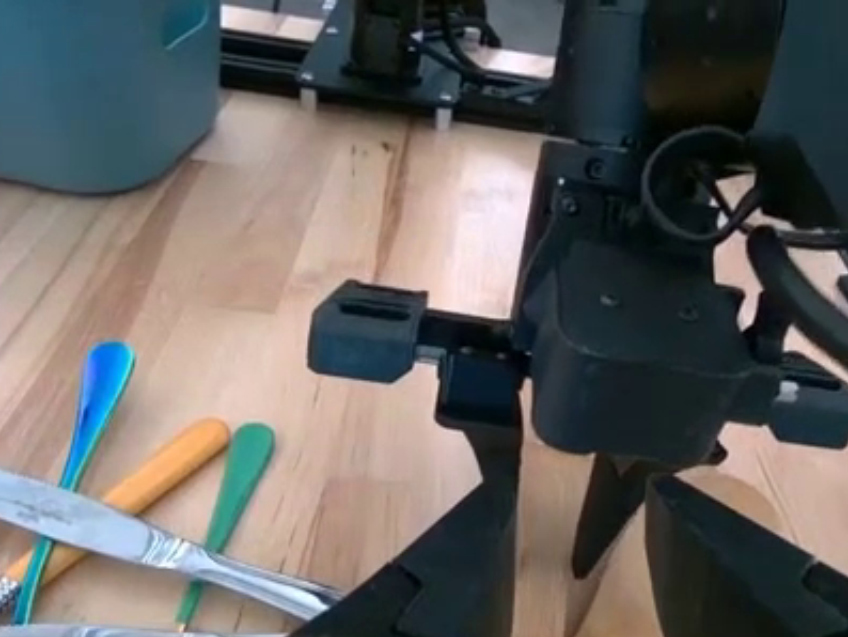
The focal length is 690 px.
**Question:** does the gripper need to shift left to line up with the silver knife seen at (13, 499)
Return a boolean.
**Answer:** True

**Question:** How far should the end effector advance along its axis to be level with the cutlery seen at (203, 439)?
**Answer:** Around 0.174 m to go.

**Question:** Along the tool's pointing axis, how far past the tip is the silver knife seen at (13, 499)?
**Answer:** About 0.126 m along the axis.

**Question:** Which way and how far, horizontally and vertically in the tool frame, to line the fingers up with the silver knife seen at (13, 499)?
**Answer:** It's 0.197 m left and 0.068 m down.

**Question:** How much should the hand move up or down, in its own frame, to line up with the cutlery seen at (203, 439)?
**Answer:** It's 0.065 m down.

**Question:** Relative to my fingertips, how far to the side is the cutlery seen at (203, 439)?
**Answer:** Close to 0.147 m left.

